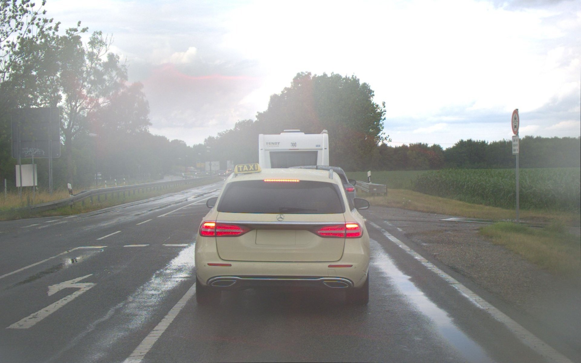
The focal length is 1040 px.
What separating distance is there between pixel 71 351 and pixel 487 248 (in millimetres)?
12885

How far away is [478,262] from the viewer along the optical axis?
17147 millimetres

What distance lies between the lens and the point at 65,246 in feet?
66.9

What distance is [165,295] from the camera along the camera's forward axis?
12086mm

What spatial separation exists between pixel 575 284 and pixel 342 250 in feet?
18.6

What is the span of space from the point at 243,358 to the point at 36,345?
187cm

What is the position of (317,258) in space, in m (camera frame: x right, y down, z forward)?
(0.28, 0.77, 10.02)

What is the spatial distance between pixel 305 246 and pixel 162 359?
2.41m

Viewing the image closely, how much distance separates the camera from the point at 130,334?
31.1 feet

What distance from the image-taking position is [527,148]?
24.3m

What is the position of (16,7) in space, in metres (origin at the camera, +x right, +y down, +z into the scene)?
(-13.59, -8.47, 51.77)

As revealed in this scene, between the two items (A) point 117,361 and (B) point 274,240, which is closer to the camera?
(A) point 117,361

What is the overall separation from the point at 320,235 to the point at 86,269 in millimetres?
6325

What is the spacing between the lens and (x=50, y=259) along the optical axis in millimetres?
17231

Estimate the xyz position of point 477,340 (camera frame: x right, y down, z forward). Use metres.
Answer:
(1.65, 1.41, 9.08)

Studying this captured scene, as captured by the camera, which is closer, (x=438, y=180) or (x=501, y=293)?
(x=501, y=293)

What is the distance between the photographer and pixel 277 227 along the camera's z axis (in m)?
10.0

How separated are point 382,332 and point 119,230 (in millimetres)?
16748

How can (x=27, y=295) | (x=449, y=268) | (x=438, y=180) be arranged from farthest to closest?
(x=438, y=180)
(x=449, y=268)
(x=27, y=295)

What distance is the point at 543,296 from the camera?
1270 cm

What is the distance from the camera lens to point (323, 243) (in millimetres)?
10039

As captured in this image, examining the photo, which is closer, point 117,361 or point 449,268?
point 117,361

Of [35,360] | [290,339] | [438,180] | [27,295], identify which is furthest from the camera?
[438,180]
